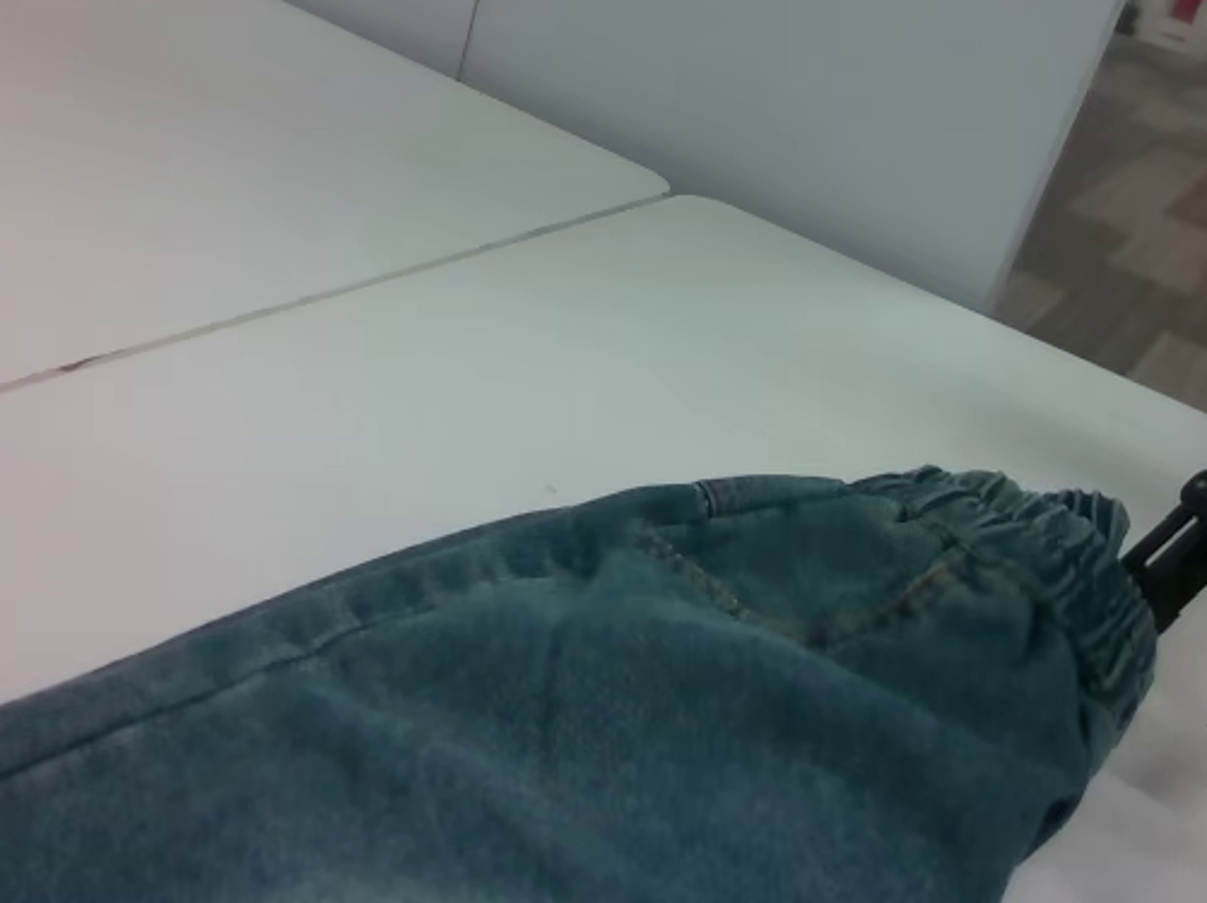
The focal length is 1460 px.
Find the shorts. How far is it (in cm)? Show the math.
Location: (584, 709)
Endpoints: (61, 685), (1147, 685)
Size in the image = 1147 - 61 = 1086 px
Physical size ≈ 30.1 cm
Depth = focal length × physical size / size in the image = 1460 × 30.1 / 1086 = 40.5 cm
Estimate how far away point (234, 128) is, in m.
0.76
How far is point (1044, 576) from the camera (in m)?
0.44
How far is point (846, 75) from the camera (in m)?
0.86
